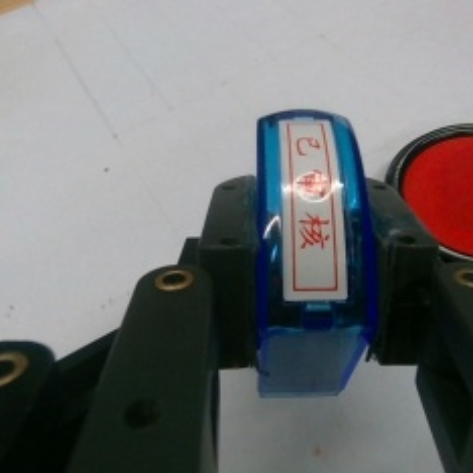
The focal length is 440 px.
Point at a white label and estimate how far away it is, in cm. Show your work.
Position in the image: (310, 182)
Opposite edges: (283, 211), (342, 209)
Size in pixels = √((342 - 283)² + (211 - 209)²) = 59 px
Real size ≈ 1.2 cm
Depth = focal length × real size / size in pixels = 440 × 1.2 / 59 = 8.9 cm
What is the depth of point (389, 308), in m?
0.09
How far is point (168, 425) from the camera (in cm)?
5.0
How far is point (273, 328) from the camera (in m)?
0.09
